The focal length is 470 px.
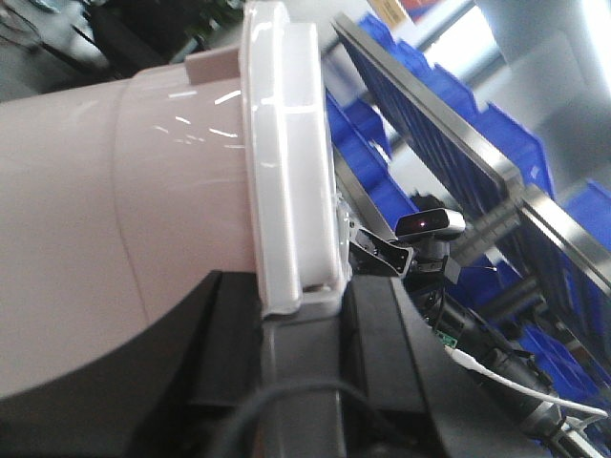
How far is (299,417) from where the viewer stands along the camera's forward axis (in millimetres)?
87

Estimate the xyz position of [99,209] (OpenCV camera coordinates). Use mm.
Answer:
(-51, 0, 124)

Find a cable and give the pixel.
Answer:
(520,389)

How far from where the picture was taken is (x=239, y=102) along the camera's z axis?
12.1 cm

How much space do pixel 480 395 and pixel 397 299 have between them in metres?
0.027

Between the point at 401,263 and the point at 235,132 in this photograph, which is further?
the point at 401,263

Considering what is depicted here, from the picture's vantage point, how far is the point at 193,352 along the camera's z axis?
0.081 m

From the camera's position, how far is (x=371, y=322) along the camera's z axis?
3.57 inches

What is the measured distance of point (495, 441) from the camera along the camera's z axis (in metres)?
0.066

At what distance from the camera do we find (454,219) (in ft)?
1.616

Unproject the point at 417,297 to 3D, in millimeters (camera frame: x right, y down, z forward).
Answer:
(127, 91, 478)

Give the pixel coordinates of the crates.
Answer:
(516, 138)

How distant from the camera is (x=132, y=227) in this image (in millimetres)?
122

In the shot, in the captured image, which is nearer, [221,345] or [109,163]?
[221,345]

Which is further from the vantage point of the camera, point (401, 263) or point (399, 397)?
point (401, 263)

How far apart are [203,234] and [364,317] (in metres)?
0.047

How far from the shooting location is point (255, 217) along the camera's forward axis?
3.95 inches

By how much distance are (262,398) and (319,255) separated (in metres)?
0.030

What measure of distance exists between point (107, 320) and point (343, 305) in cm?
6.9

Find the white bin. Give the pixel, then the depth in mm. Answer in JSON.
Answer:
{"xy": [124, 239], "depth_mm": 123}
